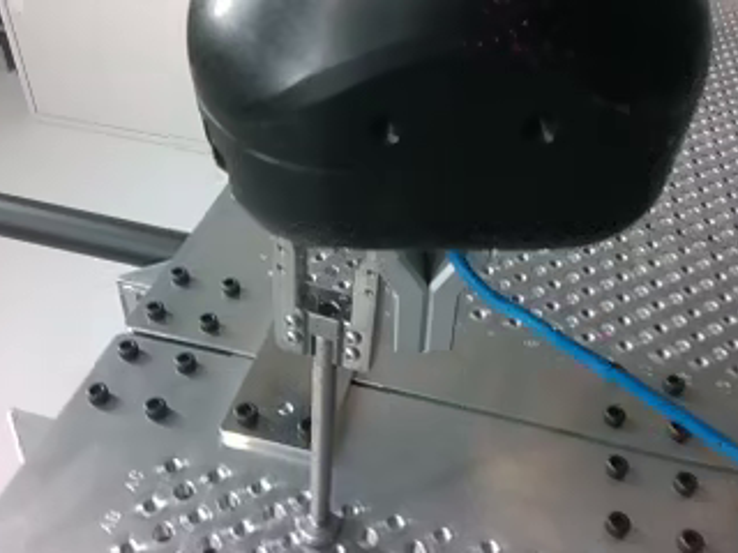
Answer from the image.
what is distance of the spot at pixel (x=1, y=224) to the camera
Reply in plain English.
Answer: The spot at pixel (x=1, y=224) appears at a camera distance of 483 mm.
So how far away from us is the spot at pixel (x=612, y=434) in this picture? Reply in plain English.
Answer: The depth of the spot at pixel (x=612, y=434) is 338 mm.
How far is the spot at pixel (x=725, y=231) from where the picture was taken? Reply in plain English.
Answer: From the viewpoint of this photo, the spot at pixel (x=725, y=231) is 474 mm away.
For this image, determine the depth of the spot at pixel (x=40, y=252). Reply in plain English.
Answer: The distance from the camera to the spot at pixel (x=40, y=252) comes out to 1505 mm.
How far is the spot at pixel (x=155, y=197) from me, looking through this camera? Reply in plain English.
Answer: The distance from the camera to the spot at pixel (x=155, y=197) is 1641 mm.
